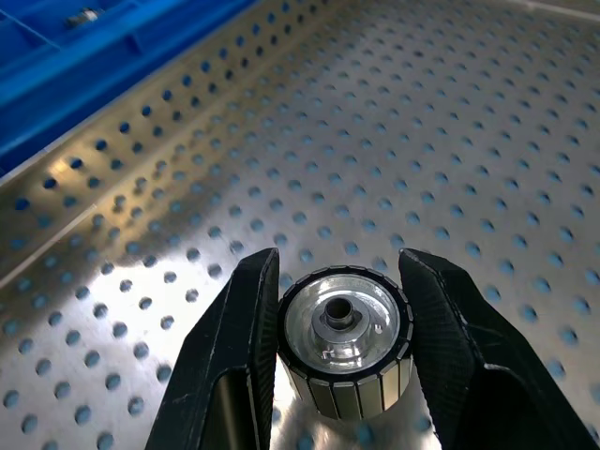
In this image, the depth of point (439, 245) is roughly 6.8 inches.
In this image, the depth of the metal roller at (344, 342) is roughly 3.3 inches.
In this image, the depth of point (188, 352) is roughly 2.5 inches.
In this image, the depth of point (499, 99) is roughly 8.8 inches.
